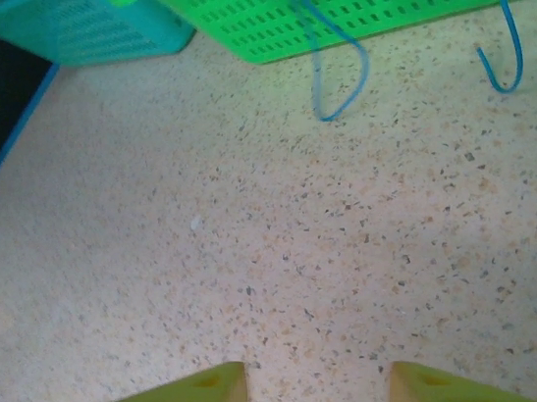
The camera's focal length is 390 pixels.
If the robot turns its camera a little to the right, does the teal basket at column 66, row 31 move toward the middle of the view?
Answer: no
Which half of the photo, left or right, would you crop off to get rid of the part of the teal basket at column 66, row 31?
Answer: left
